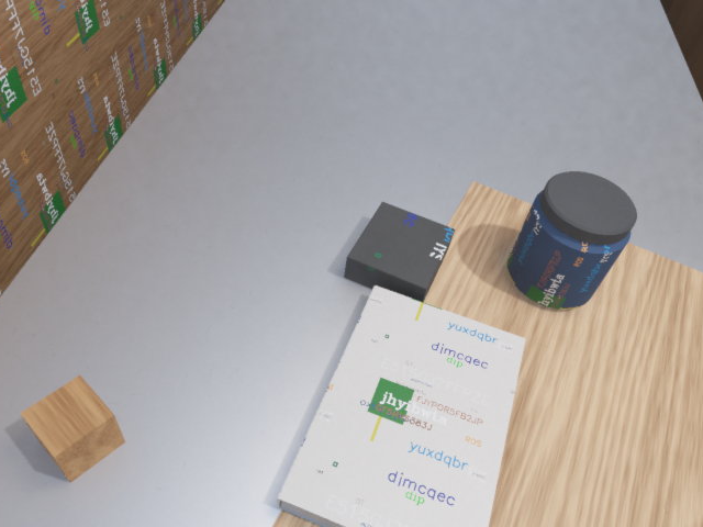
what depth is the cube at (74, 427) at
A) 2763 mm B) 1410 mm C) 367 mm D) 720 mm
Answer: C) 367 mm
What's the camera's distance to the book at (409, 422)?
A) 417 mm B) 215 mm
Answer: A) 417 mm
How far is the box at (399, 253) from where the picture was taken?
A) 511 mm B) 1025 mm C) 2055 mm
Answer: A) 511 mm
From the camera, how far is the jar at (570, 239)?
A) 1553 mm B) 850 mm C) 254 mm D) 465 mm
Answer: D) 465 mm
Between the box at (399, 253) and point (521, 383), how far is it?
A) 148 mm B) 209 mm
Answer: A) 148 mm
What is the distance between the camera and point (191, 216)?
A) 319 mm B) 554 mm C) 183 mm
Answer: B) 554 mm
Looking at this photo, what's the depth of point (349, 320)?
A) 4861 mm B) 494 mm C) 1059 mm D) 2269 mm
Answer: B) 494 mm
